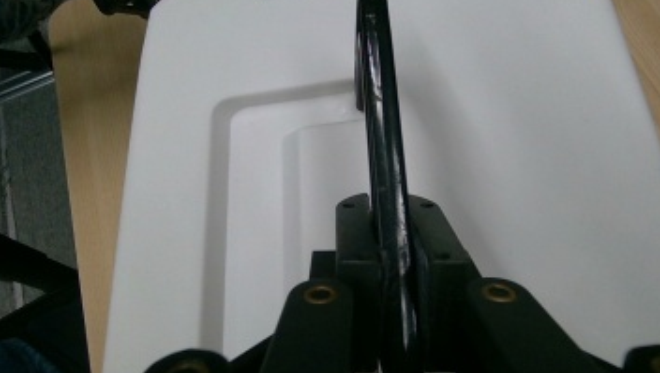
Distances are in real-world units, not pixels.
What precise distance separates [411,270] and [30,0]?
32.8 cm

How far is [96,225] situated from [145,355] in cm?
24.6

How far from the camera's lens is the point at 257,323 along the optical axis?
4.41 inches

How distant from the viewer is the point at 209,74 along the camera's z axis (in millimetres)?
163

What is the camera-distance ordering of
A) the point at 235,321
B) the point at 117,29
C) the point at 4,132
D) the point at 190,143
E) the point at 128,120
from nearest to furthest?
the point at 235,321, the point at 190,143, the point at 128,120, the point at 117,29, the point at 4,132

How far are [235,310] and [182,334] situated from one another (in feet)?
0.049

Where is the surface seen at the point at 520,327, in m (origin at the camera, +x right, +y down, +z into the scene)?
(0.028, 0.021, 0.059)

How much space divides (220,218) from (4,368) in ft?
1.169

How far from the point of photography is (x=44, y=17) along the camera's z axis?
29.7cm

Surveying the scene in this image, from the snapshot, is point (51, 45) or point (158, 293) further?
point (51, 45)

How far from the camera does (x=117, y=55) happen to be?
1.219 feet

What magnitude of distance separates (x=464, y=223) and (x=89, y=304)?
0.954 feet

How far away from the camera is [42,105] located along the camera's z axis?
1295 mm

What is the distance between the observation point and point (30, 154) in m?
1.241

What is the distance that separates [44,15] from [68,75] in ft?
0.289

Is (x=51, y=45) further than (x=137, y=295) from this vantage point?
Yes

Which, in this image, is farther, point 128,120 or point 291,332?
point 128,120

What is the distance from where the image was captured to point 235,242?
0.130m

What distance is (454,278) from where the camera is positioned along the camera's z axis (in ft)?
0.231

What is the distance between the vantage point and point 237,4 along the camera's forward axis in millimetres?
172

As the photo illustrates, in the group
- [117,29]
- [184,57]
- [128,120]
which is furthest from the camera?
[117,29]

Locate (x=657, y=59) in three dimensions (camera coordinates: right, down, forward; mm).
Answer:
(223, -87, 268)

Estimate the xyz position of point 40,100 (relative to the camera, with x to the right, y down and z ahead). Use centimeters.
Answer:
(-89.3, -26.6, 130.4)
